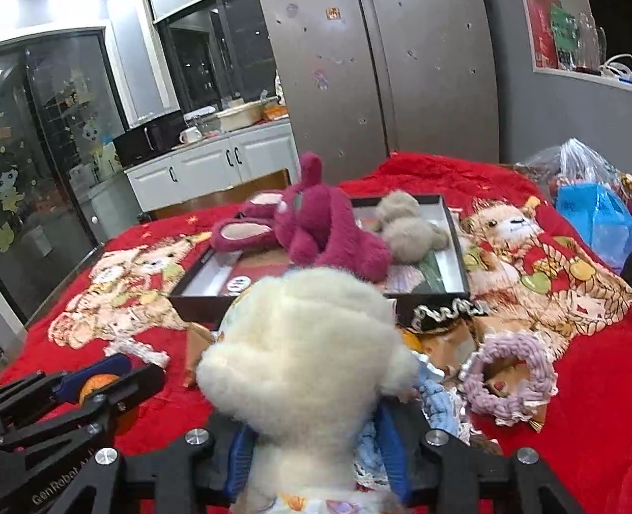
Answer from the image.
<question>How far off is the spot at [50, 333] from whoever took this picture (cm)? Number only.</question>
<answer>37.9</answer>
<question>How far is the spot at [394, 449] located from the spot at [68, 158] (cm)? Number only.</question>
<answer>225.0</answer>
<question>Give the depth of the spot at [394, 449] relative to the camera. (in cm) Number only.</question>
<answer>7.2</answer>
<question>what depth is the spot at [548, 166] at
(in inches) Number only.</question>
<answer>19.8</answer>
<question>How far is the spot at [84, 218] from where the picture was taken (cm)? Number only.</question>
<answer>162.5</answer>
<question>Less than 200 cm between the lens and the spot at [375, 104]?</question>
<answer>Yes</answer>
